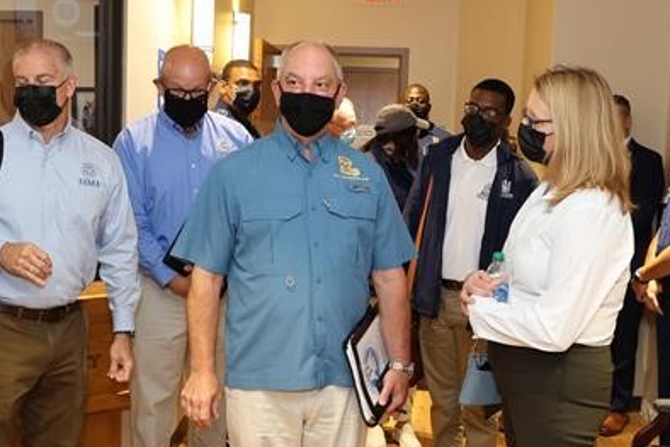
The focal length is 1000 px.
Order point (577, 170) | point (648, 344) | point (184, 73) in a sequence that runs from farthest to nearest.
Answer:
point (648, 344) > point (184, 73) > point (577, 170)

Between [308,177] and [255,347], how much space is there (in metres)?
0.48

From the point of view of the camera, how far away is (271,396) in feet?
8.78

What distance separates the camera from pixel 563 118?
2463mm

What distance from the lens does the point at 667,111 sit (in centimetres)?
648

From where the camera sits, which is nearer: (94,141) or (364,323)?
(364,323)

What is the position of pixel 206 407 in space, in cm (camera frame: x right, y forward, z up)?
(-35, 265, -49)

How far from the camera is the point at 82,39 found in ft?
16.3

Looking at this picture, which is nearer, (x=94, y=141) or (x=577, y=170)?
(x=577, y=170)

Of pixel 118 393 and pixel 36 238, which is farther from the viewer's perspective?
pixel 118 393

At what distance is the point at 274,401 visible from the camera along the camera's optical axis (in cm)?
268

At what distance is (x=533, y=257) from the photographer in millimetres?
2446

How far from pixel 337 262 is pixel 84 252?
0.87m

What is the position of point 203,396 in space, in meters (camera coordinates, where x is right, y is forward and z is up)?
(-0.35, 2.64, -0.46)

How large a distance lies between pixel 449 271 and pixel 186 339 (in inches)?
40.6

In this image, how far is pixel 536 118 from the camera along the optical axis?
2534mm

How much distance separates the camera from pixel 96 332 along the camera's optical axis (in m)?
3.87

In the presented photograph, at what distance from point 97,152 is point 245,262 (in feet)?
2.58

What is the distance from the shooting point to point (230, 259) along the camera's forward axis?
270 cm

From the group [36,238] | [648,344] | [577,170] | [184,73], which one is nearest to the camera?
[577,170]

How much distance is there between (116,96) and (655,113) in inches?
139

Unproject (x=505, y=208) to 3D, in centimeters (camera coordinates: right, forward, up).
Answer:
(63, 371, 5)

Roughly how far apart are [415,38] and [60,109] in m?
6.25
